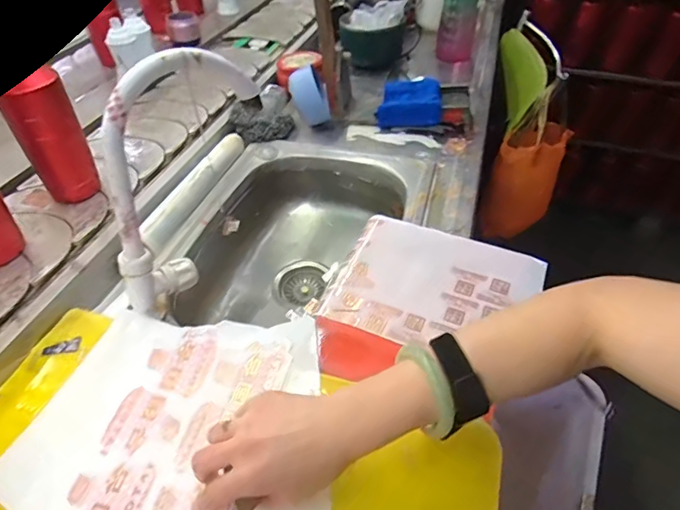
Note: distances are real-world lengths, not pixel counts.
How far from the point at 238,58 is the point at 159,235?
66.8 centimetres

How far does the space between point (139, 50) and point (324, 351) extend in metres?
0.786

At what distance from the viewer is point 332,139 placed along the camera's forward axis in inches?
35.82

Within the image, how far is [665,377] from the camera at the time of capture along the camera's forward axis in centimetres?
28.1

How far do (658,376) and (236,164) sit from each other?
0.710 meters

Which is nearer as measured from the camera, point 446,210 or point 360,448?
point 360,448

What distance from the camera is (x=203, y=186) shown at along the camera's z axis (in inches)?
29.21

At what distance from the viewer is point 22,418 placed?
1.546ft

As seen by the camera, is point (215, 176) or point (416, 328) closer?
point (416, 328)

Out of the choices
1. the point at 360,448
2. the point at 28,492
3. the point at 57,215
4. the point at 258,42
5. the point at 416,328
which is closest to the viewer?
the point at 360,448

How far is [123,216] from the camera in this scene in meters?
0.485

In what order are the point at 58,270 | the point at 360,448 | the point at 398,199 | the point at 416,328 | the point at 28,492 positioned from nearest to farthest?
the point at 360,448 → the point at 28,492 → the point at 416,328 → the point at 58,270 → the point at 398,199

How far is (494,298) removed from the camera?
567 mm

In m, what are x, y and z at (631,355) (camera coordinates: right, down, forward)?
(0.194, 0.066, 0.302)

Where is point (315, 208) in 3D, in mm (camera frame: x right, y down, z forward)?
(-44, -84, 817)

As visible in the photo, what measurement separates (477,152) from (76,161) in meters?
0.651

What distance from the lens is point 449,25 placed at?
1.121 metres

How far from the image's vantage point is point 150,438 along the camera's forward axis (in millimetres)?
450

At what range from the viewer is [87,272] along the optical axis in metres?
0.580

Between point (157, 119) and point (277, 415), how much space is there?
0.741 metres

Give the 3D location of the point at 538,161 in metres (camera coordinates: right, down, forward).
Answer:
(0.431, -0.202, 0.986)

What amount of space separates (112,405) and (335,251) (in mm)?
429
